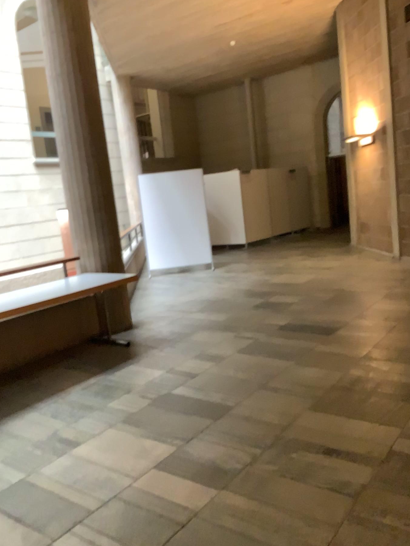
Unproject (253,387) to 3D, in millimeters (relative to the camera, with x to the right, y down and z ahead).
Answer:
(359, 847, 3613)

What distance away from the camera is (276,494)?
2342 millimetres

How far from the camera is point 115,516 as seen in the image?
90.4 inches

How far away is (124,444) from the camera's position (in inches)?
117

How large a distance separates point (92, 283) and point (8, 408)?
139cm

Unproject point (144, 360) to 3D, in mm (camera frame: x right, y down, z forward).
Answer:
(-548, 797, 4453)

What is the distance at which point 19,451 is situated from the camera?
9.95 feet

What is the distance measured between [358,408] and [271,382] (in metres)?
0.72

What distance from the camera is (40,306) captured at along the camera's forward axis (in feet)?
13.4

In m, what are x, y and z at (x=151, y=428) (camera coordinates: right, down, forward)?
(-0.34, 1.00, 3.14)

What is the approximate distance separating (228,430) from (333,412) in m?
0.68

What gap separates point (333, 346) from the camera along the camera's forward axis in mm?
4304

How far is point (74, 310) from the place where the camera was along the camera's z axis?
16.0 ft

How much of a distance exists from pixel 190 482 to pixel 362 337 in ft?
8.22

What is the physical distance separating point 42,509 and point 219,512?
88cm

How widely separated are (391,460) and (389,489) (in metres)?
0.25

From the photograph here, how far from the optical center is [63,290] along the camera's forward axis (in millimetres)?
4498

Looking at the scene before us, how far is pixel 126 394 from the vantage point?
3739 mm
